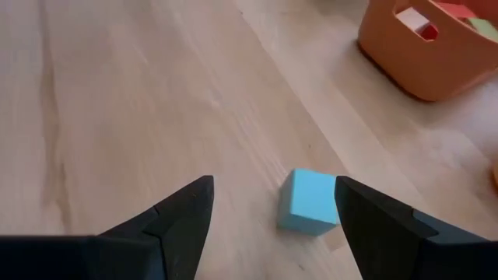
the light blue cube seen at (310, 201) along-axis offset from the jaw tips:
3.0 cm
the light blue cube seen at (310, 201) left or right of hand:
right
